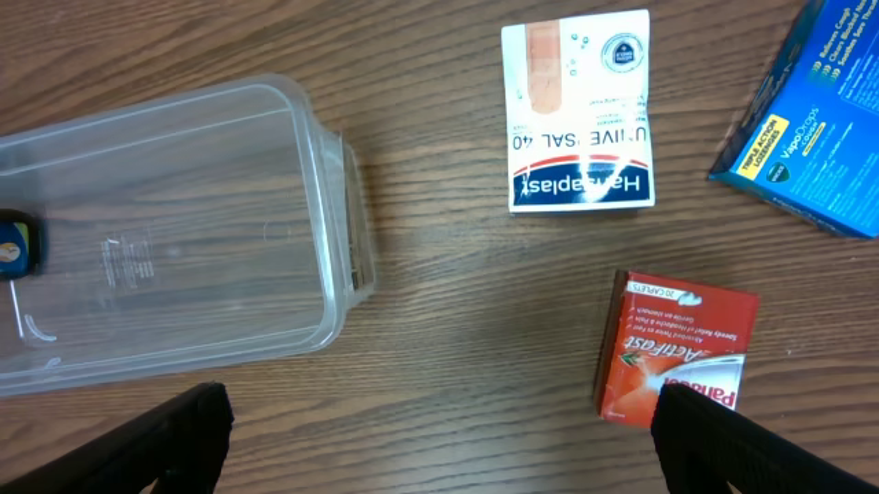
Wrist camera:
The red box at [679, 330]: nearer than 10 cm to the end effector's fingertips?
no
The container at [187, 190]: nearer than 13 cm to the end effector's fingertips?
no
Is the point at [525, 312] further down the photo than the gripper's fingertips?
no
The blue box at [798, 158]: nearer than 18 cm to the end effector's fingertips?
no
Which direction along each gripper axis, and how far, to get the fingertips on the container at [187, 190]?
18.4 cm to the left, then 2.7 cm down, then 24.0 cm forward
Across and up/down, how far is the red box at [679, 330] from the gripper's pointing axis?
13.4 cm to the right, then 7.4 cm down
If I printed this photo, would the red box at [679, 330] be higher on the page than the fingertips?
yes
